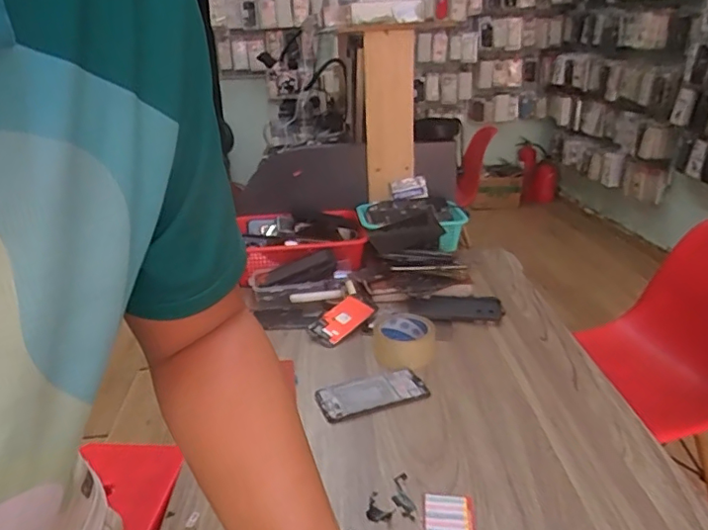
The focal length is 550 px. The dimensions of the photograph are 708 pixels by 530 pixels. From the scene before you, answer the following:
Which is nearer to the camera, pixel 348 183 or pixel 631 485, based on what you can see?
pixel 631 485

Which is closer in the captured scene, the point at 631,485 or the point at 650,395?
the point at 631,485

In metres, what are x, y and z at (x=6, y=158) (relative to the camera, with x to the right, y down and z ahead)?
(-0.135, -0.041, 0.215)

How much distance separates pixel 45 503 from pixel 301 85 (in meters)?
2.276

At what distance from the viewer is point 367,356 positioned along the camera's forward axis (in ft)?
2.981

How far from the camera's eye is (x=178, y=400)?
15.50 inches

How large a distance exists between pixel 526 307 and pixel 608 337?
0.680m

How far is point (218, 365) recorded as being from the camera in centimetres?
38.9

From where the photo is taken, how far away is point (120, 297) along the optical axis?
0.289 meters

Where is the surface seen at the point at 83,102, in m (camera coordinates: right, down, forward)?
(-0.114, -0.069, 0.234)

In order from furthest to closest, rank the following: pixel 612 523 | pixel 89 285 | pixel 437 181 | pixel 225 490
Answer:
1. pixel 437 181
2. pixel 612 523
3. pixel 225 490
4. pixel 89 285

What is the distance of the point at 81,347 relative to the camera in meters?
0.278

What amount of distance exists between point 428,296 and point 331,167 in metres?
0.430

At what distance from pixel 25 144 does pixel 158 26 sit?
0.081m

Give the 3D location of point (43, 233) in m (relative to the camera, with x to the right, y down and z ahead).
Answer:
(-0.132, -0.013, 0.236)

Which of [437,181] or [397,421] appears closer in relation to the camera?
[397,421]

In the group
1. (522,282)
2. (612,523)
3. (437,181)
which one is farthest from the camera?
(437,181)

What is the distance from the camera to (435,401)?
2.589ft

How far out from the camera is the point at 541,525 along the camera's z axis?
23.29 inches

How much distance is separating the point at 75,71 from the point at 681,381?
1.538 meters

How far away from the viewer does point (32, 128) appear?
220mm

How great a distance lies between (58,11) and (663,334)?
1.577 m

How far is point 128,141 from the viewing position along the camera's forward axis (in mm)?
257
